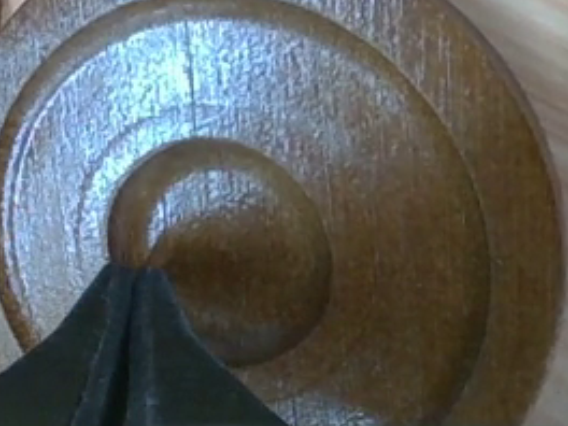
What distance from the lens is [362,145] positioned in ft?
0.430

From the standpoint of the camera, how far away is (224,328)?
148mm

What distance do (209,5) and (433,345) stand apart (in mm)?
64

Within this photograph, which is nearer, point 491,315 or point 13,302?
point 491,315

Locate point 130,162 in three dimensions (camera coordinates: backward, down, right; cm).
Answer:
(-14.4, -0.9, -2.7)

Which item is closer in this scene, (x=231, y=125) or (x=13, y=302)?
(x=231, y=125)

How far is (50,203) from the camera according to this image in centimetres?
14.9

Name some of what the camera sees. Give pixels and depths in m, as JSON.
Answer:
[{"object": "dark wooden coaster", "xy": [349, 162], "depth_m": 0.133}]

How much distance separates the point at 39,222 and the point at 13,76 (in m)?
0.027

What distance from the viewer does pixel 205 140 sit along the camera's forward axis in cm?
13.9

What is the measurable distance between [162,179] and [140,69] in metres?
0.019

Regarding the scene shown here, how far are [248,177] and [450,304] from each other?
37 mm

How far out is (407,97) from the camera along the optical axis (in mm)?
127

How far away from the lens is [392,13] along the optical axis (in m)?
0.125

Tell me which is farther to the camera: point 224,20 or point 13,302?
point 13,302

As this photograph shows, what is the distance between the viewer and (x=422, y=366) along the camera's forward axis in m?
0.139

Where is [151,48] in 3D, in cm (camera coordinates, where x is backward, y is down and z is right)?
(-13.6, -2.7, -2.2)

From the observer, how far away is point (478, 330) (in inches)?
5.27
